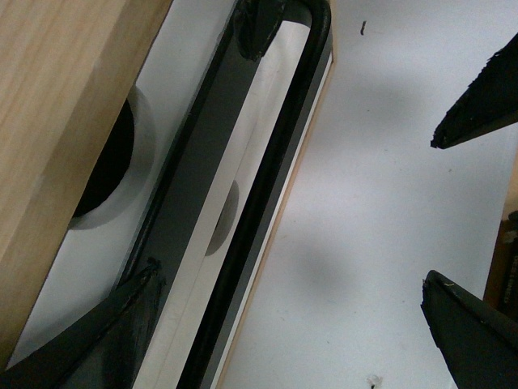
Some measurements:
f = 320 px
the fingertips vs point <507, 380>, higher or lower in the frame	higher
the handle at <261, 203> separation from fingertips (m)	0.030
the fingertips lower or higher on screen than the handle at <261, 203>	lower
